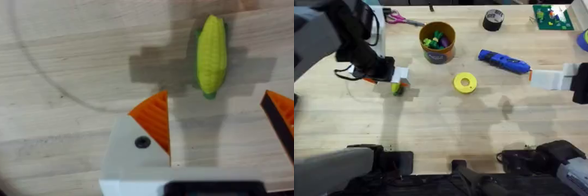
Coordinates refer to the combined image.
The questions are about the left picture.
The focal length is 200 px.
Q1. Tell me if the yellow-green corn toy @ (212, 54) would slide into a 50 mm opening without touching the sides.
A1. yes

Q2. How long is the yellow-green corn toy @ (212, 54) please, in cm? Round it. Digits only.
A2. 9

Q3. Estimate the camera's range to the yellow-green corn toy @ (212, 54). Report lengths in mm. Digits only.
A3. 203

